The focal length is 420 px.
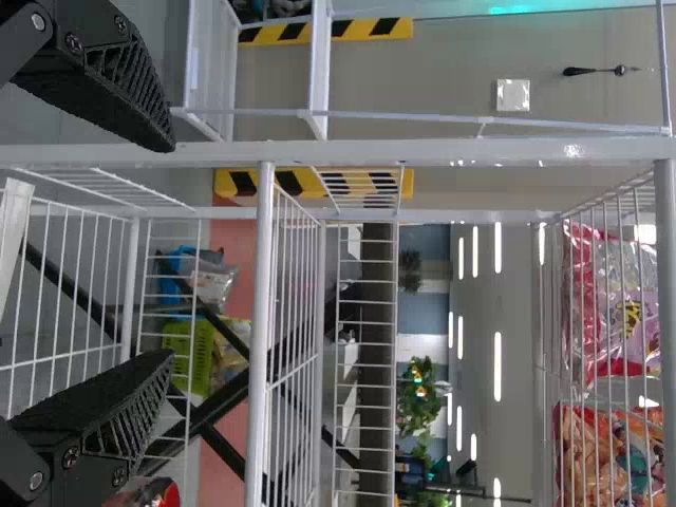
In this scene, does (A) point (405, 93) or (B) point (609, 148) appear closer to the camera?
(B) point (609, 148)

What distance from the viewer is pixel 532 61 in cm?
151.5

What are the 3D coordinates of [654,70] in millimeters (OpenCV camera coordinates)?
(1116, -631, 1446)

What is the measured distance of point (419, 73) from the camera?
1.57 m

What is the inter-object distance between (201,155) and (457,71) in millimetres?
1484

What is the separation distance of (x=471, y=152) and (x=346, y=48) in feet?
5.05

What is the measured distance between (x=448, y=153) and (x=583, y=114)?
148.9cm

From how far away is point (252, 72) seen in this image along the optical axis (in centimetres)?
168.5

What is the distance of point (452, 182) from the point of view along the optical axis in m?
1.51

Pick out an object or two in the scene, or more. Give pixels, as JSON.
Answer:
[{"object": "high shelf", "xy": [665, 318]}]

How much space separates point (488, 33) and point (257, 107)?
0.93 meters

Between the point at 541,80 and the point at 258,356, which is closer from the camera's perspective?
the point at 258,356

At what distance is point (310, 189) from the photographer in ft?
5.30

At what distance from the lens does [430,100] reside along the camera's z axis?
1554 mm

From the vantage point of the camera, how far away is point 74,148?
12.67 inches

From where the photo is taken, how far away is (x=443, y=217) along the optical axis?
53.1cm

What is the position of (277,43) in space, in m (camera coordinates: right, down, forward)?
(-0.242, -0.831, 1.667)

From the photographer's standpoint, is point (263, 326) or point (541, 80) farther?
point (541, 80)
